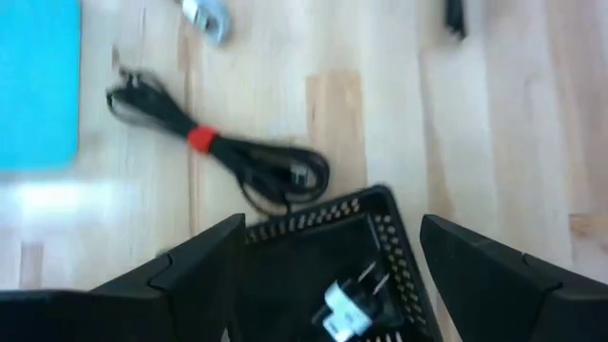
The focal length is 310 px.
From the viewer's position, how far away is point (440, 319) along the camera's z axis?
9.03 inches

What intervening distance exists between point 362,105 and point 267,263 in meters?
0.149

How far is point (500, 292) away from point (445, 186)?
185 millimetres

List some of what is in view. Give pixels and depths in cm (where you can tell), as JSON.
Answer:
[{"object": "red-banded cable", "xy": [214, 153]}, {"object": "small plug", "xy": [344, 303], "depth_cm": 20.6}, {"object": "black bin", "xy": [328, 271], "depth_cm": 23.0}]

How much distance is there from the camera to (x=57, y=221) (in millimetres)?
270

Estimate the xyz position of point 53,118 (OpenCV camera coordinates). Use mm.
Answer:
(-212, -47, 255)

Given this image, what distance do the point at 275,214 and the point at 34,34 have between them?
0.800 ft

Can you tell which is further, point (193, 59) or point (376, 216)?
point (193, 59)

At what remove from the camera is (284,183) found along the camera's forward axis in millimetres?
238

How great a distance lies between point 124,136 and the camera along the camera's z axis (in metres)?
0.274

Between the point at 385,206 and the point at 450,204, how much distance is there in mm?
81

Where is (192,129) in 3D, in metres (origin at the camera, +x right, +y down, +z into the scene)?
(-0.092, -0.036, 0.247)

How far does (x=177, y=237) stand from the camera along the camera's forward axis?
0.257 m

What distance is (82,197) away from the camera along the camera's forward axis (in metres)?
0.270

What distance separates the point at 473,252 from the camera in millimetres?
78

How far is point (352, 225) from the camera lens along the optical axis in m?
0.231
